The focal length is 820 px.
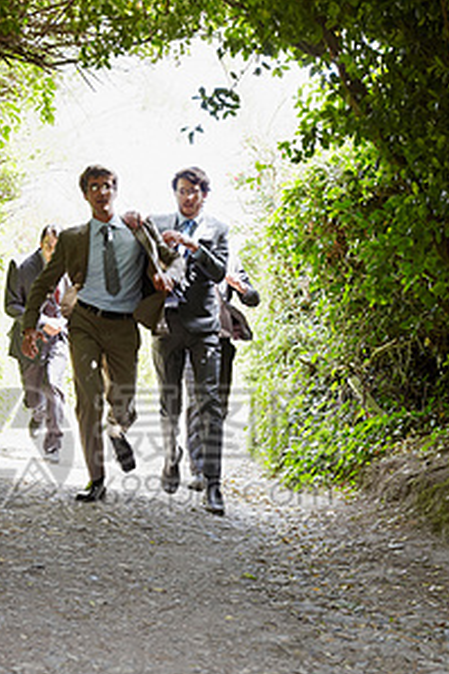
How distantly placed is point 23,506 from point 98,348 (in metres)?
1.27

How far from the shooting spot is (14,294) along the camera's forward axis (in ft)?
25.6

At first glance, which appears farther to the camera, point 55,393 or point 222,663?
point 55,393

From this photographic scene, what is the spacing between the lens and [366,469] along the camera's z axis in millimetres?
6550

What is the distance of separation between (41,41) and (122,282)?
2028 millimetres

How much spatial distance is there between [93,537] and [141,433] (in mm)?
5730

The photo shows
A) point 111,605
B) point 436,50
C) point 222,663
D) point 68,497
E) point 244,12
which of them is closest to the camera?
point 222,663

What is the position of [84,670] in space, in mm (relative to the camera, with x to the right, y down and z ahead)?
(-492, 1182, 2773)

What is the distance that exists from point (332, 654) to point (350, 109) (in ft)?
10.4

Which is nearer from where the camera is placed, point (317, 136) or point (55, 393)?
point (317, 136)

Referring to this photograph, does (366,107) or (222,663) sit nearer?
(222,663)

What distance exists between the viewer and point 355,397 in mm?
7549

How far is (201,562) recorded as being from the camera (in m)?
4.48

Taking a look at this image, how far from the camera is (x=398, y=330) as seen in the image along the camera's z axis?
7.02m

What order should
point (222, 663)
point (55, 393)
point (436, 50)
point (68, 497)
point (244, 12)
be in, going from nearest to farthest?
1. point (222, 663)
2. point (436, 50)
3. point (244, 12)
4. point (68, 497)
5. point (55, 393)

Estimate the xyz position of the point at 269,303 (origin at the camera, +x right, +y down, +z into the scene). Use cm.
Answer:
(48, -35, 927)

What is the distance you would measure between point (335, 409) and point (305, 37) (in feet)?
12.2

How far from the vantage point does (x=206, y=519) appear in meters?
5.68

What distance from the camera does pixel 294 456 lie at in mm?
7872

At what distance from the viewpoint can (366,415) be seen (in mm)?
7239

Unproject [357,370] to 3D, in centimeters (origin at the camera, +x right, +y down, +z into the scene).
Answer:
(117, 32, 752)

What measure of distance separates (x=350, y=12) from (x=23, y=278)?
14.3ft

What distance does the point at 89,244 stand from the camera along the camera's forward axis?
5.89 metres
